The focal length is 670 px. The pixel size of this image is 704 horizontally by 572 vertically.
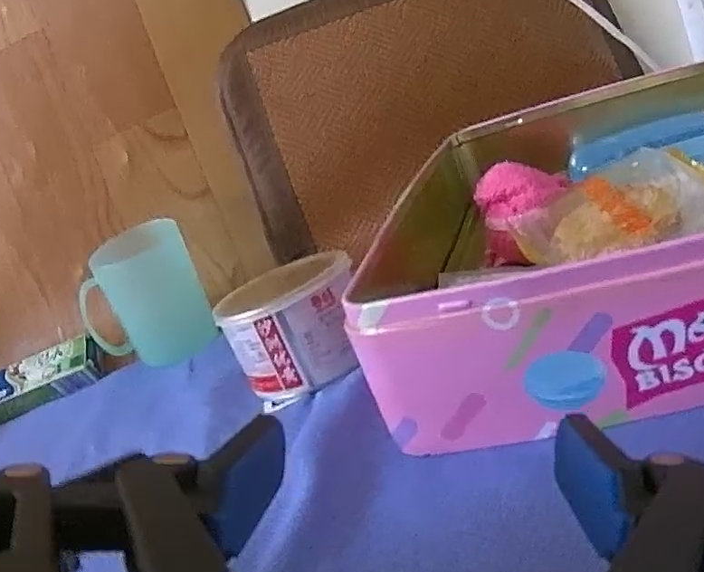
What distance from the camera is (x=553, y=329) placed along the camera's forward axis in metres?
0.216

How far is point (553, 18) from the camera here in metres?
0.536

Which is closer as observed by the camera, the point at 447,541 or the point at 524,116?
the point at 447,541

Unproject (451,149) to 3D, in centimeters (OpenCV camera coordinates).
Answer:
(7.0, -9.8, 47.3)

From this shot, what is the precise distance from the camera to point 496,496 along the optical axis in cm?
22.0

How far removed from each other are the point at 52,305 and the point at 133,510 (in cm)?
57.0

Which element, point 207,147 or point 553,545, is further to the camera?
point 207,147

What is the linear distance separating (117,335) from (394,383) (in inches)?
14.26

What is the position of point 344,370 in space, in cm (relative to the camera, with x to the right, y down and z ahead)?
(-0.4, 4.4, 35.3)

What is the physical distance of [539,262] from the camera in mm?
308

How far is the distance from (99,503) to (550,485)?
0.167 m

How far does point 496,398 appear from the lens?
235 millimetres

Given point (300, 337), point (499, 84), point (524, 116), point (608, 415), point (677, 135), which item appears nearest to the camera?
point (608, 415)

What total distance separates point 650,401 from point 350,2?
0.430m

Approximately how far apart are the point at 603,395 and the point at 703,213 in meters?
0.107

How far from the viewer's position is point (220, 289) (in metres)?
0.595

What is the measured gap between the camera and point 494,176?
1.206 feet

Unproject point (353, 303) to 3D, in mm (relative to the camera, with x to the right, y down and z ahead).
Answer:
(0, 6, 245)

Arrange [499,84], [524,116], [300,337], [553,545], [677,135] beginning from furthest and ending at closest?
[499,84] > [524,116] > [677,135] > [300,337] > [553,545]

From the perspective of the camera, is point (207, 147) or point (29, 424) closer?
point (29, 424)

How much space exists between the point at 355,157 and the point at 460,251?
0.546 ft

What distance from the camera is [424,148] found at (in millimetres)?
549

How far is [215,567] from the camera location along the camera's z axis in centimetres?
7.0
